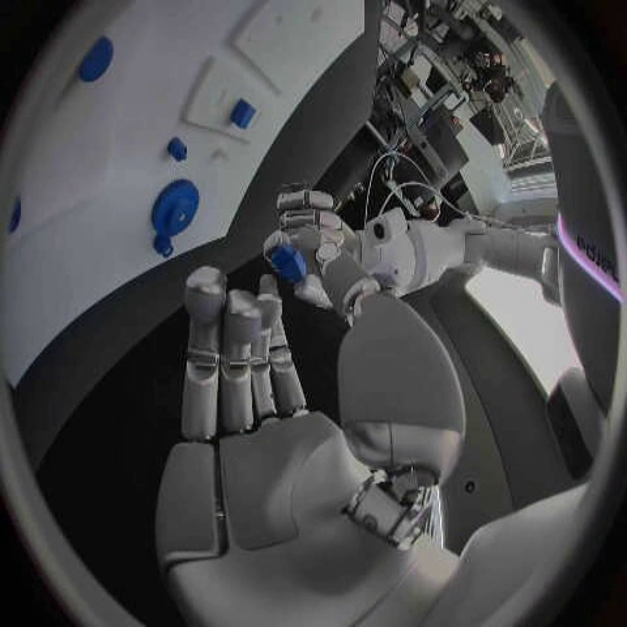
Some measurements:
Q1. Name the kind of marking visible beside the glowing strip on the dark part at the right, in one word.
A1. Lettering

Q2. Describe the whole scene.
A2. A wide fisheye view shows a large grey robotic hand in the foreground, with another robot hand behind it gripping a small blue object. A white surface at the upper left has several blue pieces on it. Metal frames, cables and other equipment fill the background at the upper right.

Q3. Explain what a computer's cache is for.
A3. A cache keeps frequently used data close at hand so the computer can get to it faster.

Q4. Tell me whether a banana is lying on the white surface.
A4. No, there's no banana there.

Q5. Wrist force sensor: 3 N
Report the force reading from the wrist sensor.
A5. The wrist force sensor reads 3 N.

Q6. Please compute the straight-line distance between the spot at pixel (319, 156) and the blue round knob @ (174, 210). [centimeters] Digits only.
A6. 43.7

